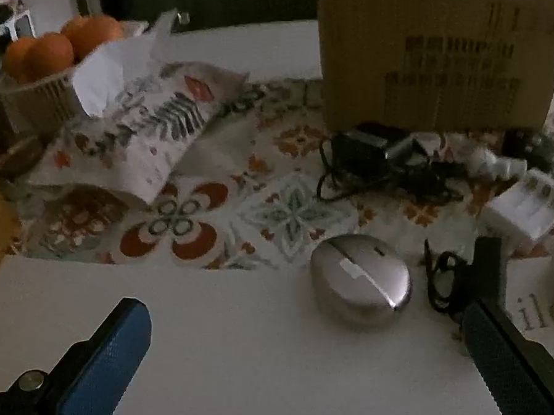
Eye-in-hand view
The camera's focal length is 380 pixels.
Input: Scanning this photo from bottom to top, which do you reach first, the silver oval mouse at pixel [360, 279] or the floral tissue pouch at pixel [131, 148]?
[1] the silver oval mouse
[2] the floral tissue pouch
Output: 1
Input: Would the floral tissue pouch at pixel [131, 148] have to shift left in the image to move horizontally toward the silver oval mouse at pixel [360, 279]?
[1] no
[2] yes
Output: 1
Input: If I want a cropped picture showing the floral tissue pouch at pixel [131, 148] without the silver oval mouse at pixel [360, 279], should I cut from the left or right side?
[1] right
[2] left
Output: 1
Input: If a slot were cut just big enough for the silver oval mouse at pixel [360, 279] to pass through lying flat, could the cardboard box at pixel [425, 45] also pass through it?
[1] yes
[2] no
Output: 2
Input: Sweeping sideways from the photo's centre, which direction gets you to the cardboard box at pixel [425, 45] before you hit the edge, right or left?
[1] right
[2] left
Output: 1
